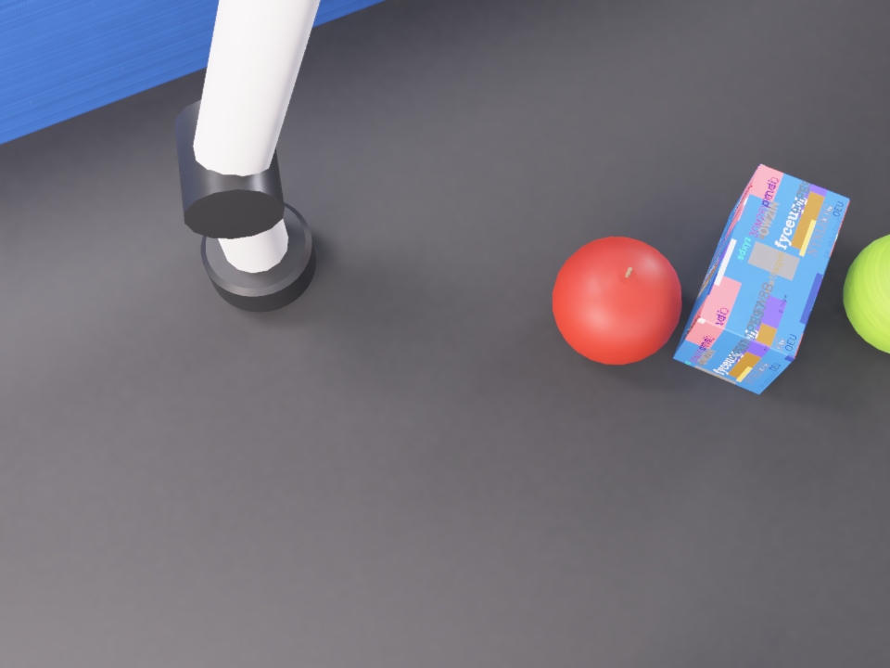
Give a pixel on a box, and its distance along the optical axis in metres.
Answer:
(763,280), 0.631 metres

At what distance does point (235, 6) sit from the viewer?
445 mm

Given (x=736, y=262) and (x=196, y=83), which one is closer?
(x=736, y=262)

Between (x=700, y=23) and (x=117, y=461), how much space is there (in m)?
0.55

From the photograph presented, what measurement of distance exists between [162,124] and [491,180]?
25.0 centimetres

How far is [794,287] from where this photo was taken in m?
0.63

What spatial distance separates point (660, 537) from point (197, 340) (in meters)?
0.34

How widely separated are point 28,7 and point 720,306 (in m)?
0.48

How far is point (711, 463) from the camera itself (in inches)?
26.03

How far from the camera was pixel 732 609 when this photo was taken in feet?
2.06

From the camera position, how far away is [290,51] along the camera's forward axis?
469mm

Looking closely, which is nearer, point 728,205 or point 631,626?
point 631,626

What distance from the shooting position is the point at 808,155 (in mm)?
749

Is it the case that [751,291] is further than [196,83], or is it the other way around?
[196,83]

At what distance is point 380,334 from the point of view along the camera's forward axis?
2.268ft

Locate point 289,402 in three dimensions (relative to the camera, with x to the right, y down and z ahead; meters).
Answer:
(-0.104, 0.046, 0.672)

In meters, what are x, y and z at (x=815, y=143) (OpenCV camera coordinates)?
(0.278, -0.143, 0.753)

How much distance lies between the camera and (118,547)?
2.085 ft
